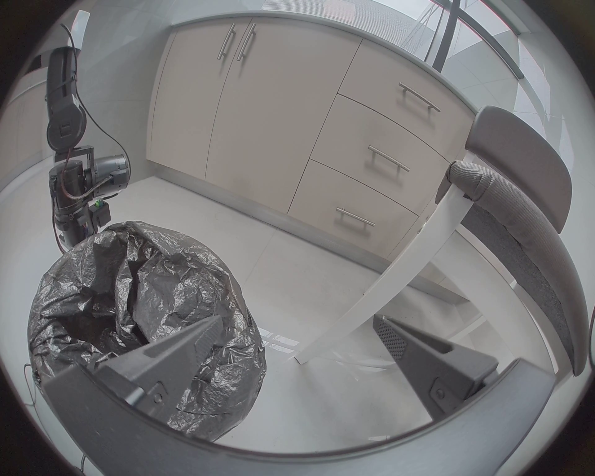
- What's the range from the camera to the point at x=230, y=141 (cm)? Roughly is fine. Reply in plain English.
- Roughly 49 cm from the viewpoint.
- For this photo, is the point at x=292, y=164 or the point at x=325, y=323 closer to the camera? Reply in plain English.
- Should be the point at x=325, y=323.
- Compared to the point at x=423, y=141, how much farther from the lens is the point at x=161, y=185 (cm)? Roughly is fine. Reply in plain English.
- Around 25 cm, I think.
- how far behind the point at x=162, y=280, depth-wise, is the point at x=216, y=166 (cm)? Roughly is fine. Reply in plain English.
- Approximately 43 cm.
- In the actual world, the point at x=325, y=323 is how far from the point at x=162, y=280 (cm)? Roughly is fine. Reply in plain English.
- Looks like 42 cm.
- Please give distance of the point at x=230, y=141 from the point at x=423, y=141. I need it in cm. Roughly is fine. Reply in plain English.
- 65 cm or so.
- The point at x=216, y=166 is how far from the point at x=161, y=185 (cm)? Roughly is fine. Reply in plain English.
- They're about 37 cm apart.
